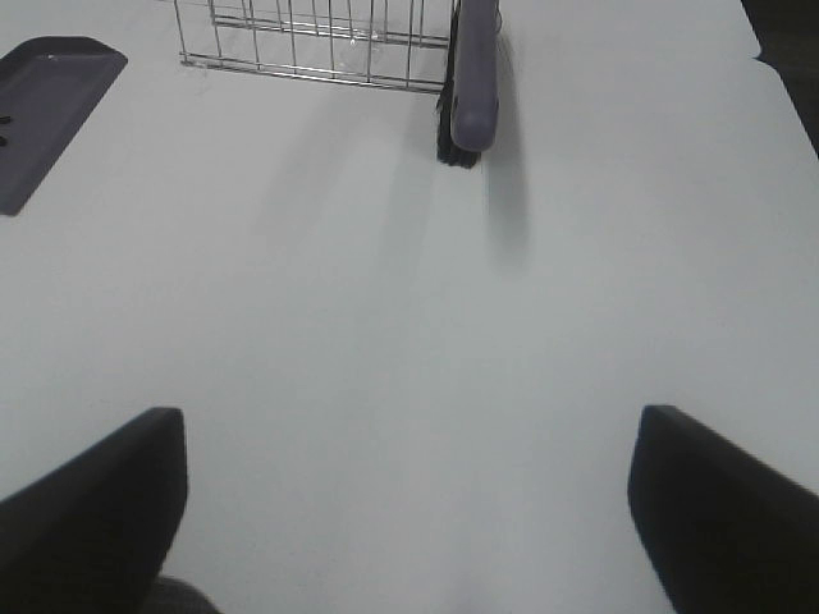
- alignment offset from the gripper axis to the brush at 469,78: right: 1.7 in, then up: 2.0 in
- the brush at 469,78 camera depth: 15.7 in
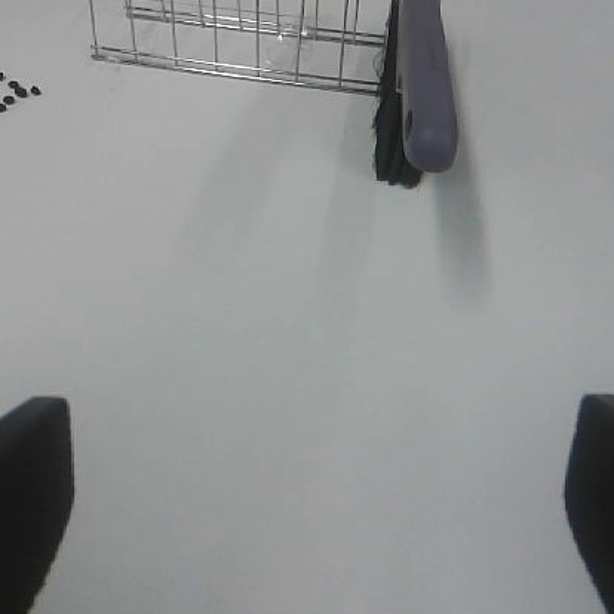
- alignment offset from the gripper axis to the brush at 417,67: right: 2.5 in, then up: 0.8 in
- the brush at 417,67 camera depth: 16.9 in
